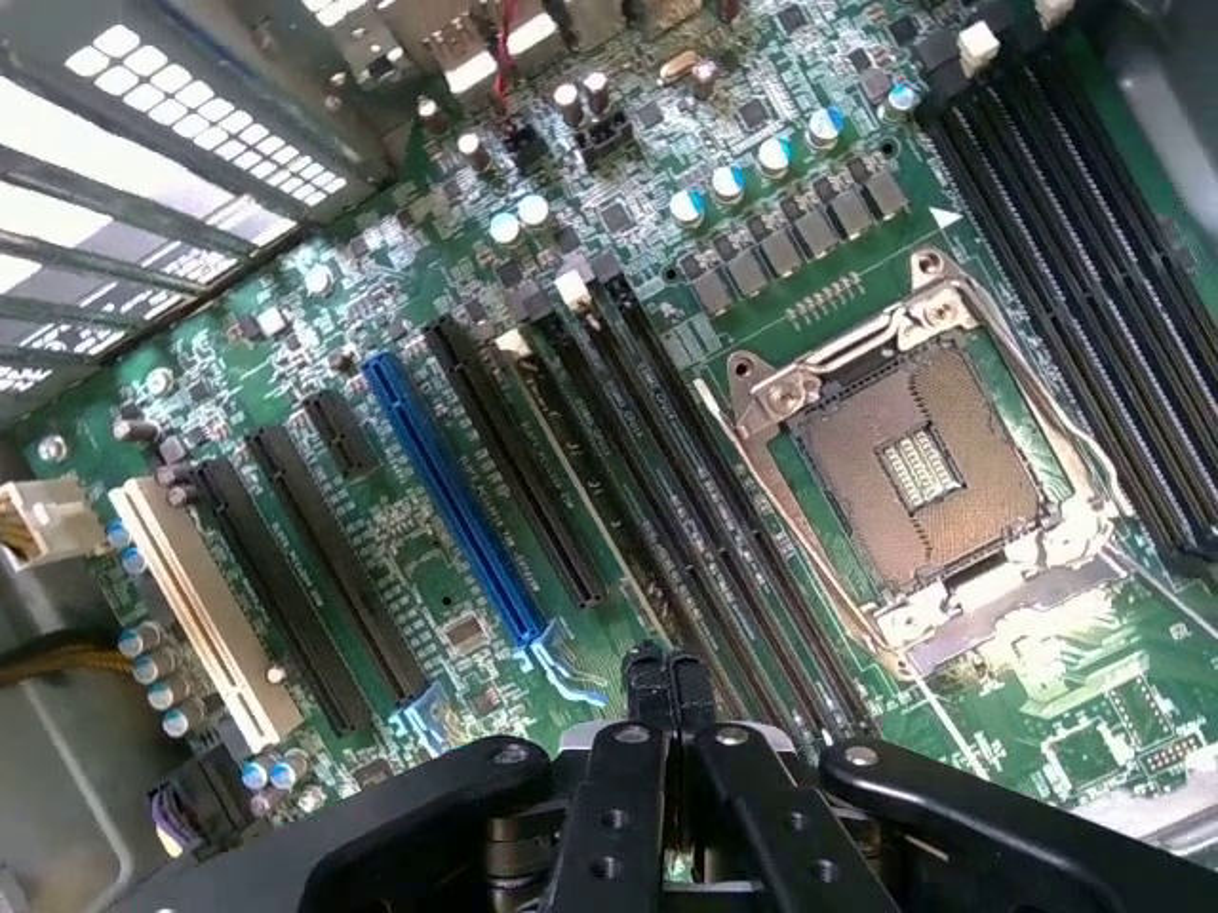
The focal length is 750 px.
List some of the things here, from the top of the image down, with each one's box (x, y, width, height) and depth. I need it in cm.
cylindrical capacitor: [691, 59, 28, 42]; 19.1 cm
cylindrical capacitor: [582, 70, 27, 46]; 19.4 cm
cylindrical capacitor: [554, 84, 30, 43]; 19.5 cm
cylindrical capacitor: [807, 105, 38, 45]; 19.3 cm
cylindrical capacitor: [457, 133, 34, 40]; 19.8 cm
cylindrical capacitor: [756, 137, 38, 44]; 19.4 cm
cylindrical capacitor: [712, 165, 34, 40]; 19.6 cm
cylindrical capacitor: [670, 188, 36, 40]; 19.7 cm
black PCIe slot: [537, 316, 247, 409]; 20.6 cm
black PCIe slot: [424, 318, 179, 289]; 20.4 cm
blue PCIe slot: [362, 354, 182, 293]; 20.6 cm
black RAM slot: [301, 390, 80, 87]; 20.9 cm
black PCIe slot: [247, 426, 181, 278]; 21.1 cm
black PCIe slot: [194, 460, 179, 276]; 21.8 cm
white PCI slot: [108, 477, 195, 274]; 21.2 cm
cylindrical capacitor: [118, 620, 48, 40]; 22.4 cm
cylindrical capacitor: [131, 649, 46, 38]; 22.0 cm
cylindrical capacitor: [147, 675, 43, 36]; 22.0 cm
cylindrical capacitor: [162, 698, 45, 40]; 22.3 cm
cylindrical capacitor: [270, 749, 40, 42]; 22.0 cm

